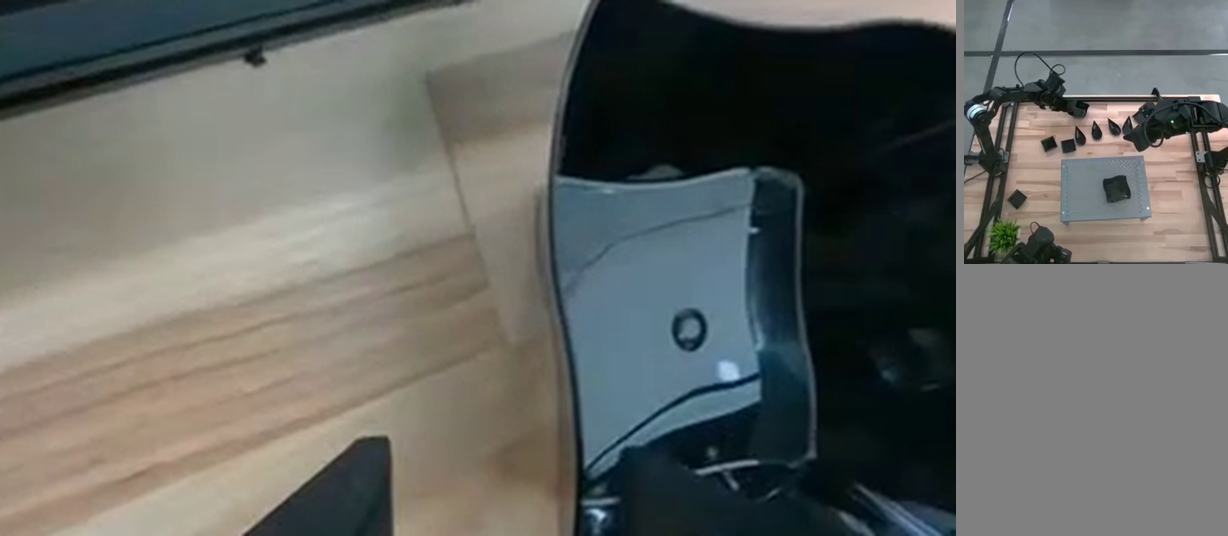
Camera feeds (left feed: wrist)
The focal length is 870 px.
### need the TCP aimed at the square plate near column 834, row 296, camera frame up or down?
Up, as the camera sees it.

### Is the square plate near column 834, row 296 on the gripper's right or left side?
From what I can see, right.

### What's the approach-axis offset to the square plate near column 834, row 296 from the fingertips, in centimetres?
Looks like 4.1 cm.

